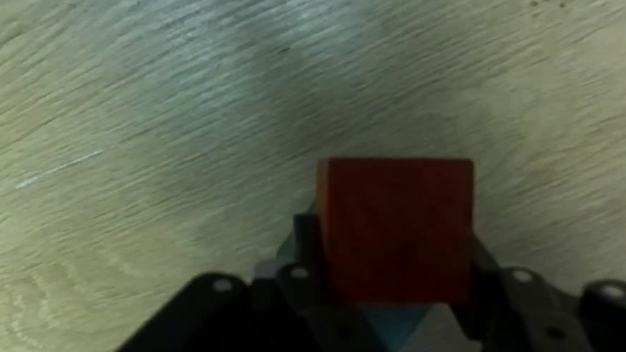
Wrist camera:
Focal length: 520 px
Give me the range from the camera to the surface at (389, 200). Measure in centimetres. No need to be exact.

14

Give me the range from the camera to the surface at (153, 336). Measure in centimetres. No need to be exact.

10

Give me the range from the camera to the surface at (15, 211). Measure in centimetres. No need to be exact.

22

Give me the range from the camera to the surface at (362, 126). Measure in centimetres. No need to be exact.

23

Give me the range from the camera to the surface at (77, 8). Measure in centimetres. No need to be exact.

22

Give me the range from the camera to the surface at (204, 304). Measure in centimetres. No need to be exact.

11

